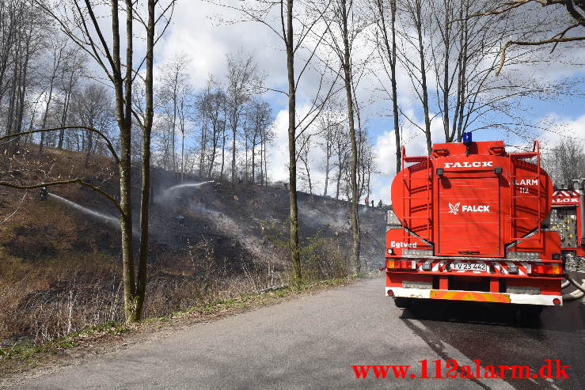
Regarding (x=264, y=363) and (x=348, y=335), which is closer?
(x=264, y=363)

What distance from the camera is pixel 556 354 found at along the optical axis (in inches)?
201

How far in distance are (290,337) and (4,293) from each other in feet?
38.4

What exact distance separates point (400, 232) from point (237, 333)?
11.3 ft

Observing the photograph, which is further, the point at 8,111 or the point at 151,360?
the point at 8,111

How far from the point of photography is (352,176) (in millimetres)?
18828

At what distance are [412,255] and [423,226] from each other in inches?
22.9

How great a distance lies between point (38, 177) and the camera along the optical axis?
2388cm

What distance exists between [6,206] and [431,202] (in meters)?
23.4

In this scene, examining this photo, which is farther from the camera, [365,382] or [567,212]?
[567,212]

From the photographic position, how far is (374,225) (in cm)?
4869

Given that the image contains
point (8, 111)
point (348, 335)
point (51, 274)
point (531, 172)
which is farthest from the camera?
point (8, 111)

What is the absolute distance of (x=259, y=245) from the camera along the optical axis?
31.1 metres

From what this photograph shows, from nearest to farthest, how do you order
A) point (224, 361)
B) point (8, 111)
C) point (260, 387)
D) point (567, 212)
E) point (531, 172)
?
point (260, 387) → point (224, 361) → point (531, 172) → point (567, 212) → point (8, 111)

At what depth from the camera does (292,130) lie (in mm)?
12984

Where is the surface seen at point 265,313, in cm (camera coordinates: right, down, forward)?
(-49, 216, 755)

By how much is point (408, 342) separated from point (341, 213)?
42.2 metres

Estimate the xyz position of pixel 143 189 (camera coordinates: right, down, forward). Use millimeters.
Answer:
(-3200, -119, 8922)

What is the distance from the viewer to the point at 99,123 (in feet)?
135

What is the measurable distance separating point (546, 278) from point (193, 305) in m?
7.59

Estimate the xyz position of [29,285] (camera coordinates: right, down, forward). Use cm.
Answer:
(-1062, 365, 1677)

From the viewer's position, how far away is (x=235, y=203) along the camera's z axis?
129ft

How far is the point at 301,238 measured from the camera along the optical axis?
36.9 m
